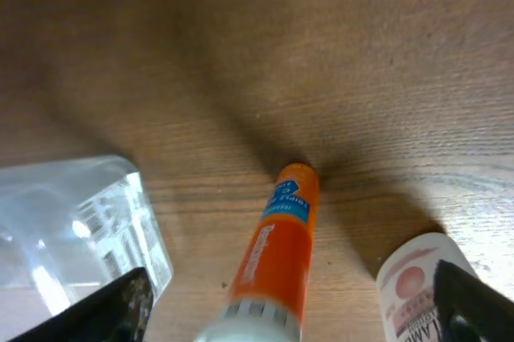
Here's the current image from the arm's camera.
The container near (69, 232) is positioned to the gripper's left.
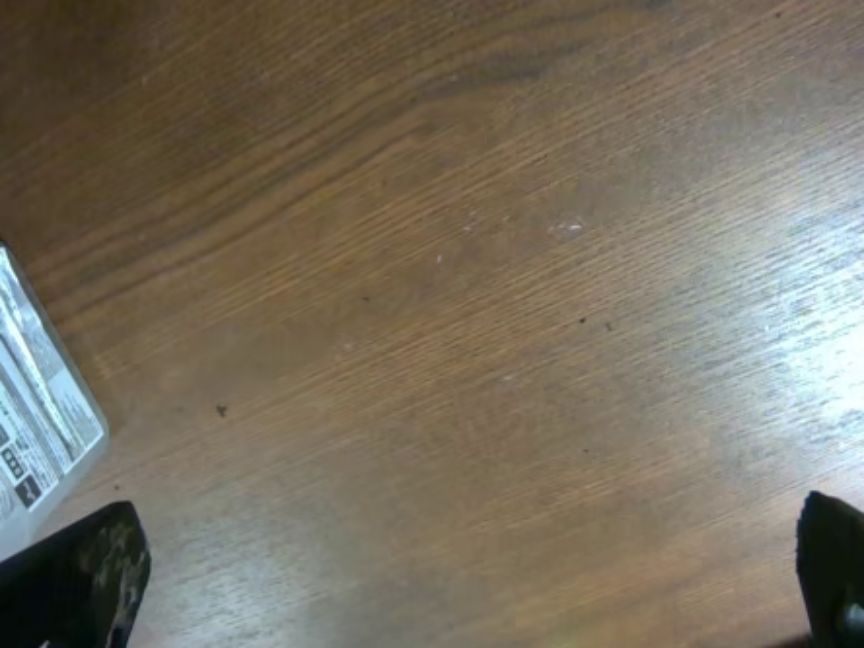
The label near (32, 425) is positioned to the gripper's left.
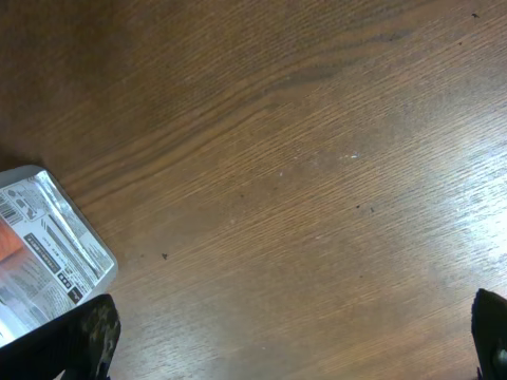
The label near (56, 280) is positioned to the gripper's left.
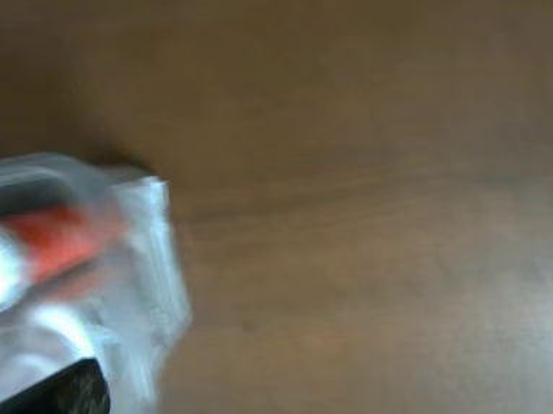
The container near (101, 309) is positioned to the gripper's left.
